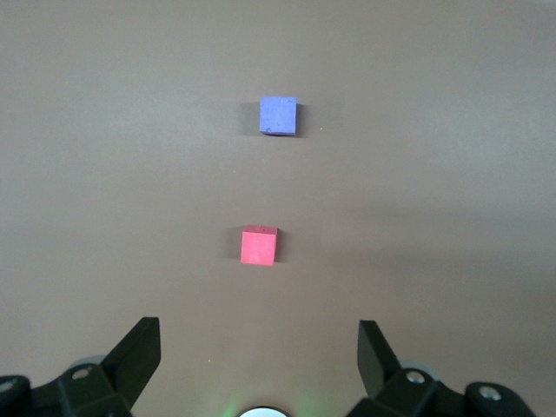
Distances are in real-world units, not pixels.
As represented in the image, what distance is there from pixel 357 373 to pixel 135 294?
493mm

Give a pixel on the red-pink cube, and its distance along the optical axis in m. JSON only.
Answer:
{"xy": [258, 245], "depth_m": 0.609}

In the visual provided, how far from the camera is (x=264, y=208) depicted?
65.6 cm

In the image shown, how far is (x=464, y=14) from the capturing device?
58.8 cm

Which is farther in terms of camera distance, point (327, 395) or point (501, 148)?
point (327, 395)

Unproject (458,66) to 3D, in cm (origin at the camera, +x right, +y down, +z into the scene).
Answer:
(32.0, -26.3, 60.2)

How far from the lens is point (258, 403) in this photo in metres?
0.72

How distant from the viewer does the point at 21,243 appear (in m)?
0.69

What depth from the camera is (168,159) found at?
0.65 m

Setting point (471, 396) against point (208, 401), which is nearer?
point (471, 396)

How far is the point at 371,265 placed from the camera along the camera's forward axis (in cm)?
66.7

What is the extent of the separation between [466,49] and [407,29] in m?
0.11

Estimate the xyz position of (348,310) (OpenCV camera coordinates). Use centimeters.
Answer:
(13.8, 20.0, 68.3)

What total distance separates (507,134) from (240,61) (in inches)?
20.17

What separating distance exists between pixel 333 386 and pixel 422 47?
69.0cm

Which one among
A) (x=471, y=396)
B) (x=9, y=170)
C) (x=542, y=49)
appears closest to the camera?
(x=471, y=396)

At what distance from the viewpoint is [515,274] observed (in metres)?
0.66

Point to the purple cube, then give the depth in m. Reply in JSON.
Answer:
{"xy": [279, 115], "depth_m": 0.572}

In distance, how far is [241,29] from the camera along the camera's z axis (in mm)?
606
